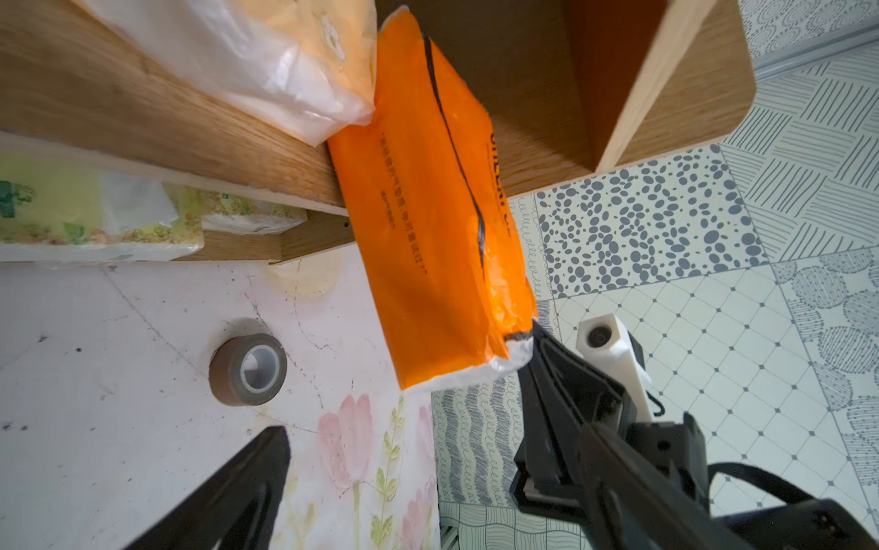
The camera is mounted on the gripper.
Question: In a straight line, how far is the grey tape roll at <247, 369> from the fingertips? Use cm. No need to be exact. Digits only.
Answer: 23

Question: Compute the distance along the gripper's forward axis from the finger tips to the orange tissue pack at <428, 228>. Use cm. No need to be exact. Digits only.
Answer: 7

Question: up or down in the cam view to aim at the orange tissue pack at <428, 228>
Answer: up

